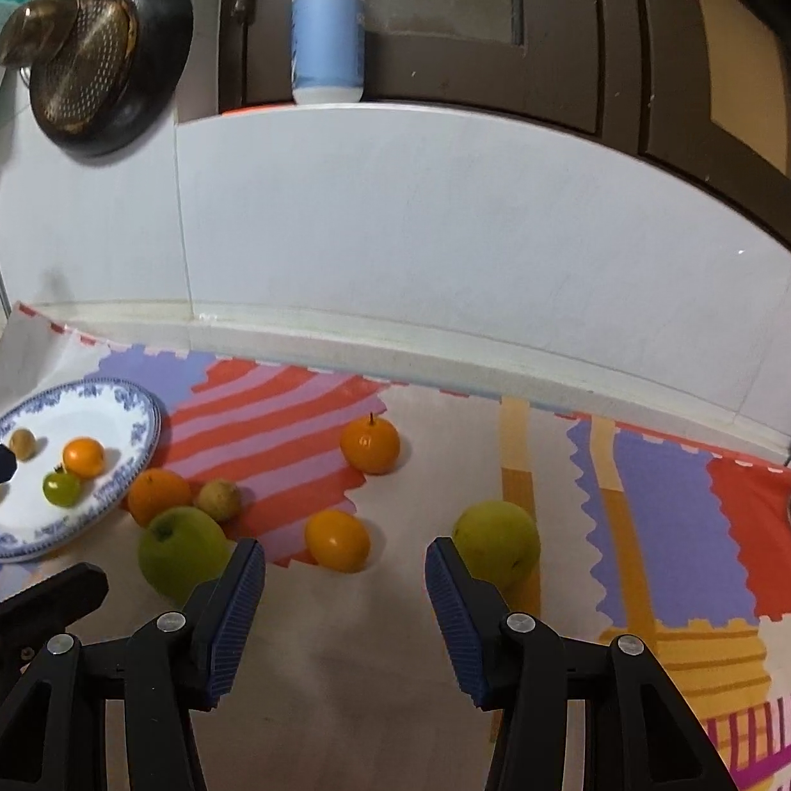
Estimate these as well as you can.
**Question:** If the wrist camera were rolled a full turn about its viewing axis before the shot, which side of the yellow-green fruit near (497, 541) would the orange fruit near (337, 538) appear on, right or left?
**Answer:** left

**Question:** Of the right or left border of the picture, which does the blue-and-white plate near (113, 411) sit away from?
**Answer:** right

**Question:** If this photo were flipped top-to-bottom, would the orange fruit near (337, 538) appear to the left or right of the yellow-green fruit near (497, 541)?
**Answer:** left

